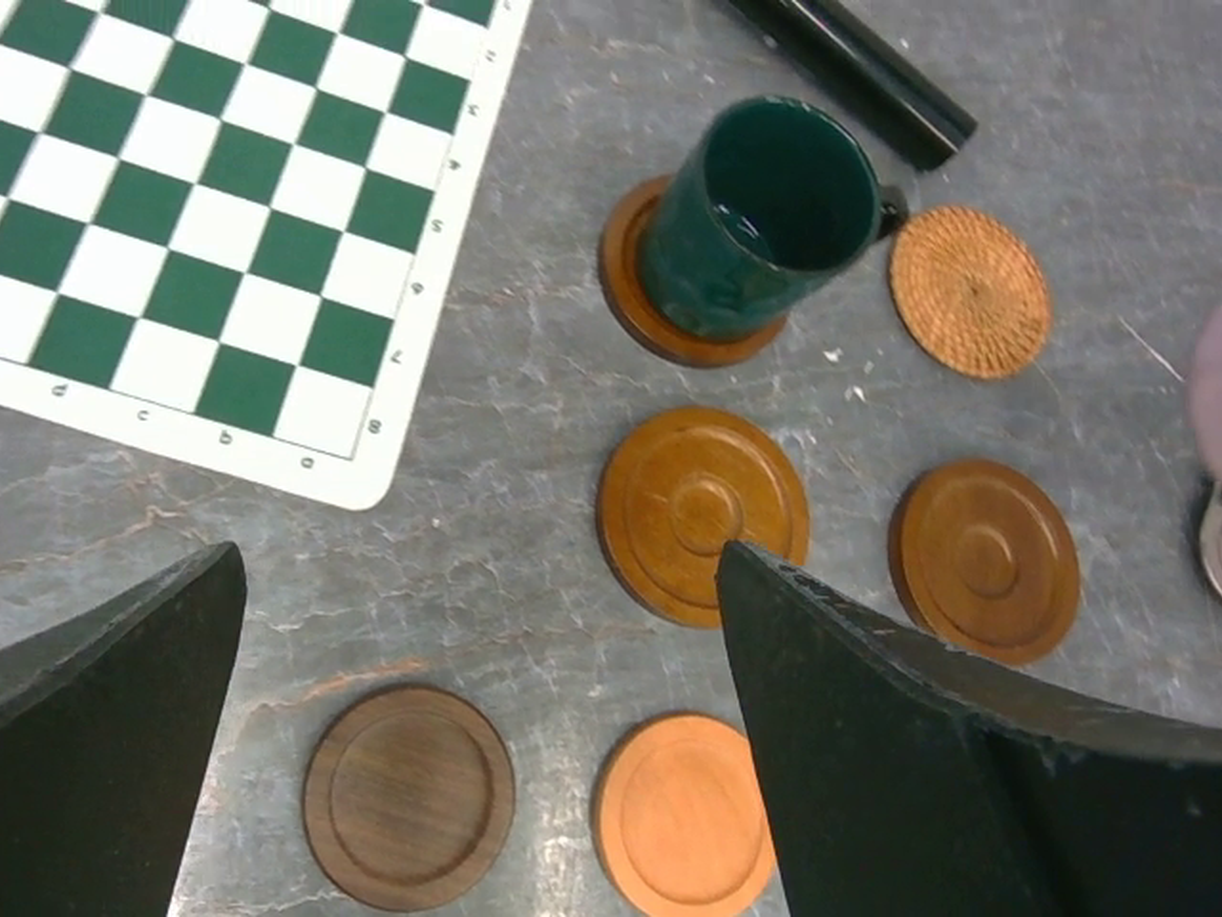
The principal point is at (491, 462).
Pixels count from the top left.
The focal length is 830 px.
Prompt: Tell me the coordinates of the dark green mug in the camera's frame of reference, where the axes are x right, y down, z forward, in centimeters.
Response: (14.5, -12.7, 42.4)

